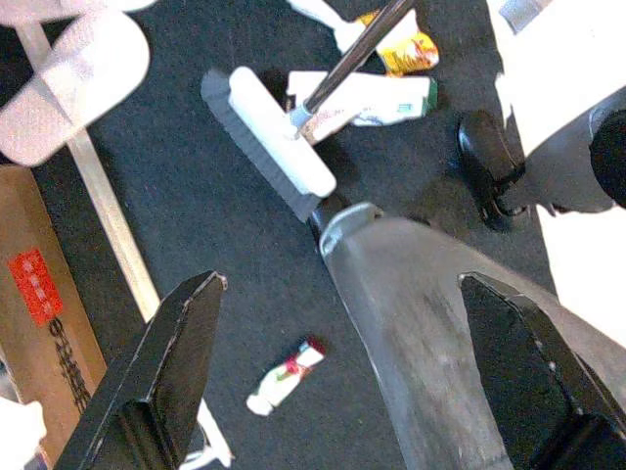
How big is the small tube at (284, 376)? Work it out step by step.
True span ≈ 16.1 cm
Edges: (251, 410), (319, 342)
Span in the image = √((319 - 251)² + (410 - 342)²) = 96 px
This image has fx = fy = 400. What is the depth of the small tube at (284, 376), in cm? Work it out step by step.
Distance from the camera = focal length × true span / span in the image = 400 × 16.1 / 96 = 67.1 cm
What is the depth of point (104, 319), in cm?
62.7
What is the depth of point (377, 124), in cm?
59.0
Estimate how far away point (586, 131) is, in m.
0.358
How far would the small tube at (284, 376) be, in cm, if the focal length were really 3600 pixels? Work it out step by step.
Distance from the camera = focal length × true span / span in the image = 3600 × 16.1 / 96 = 603.8 cm
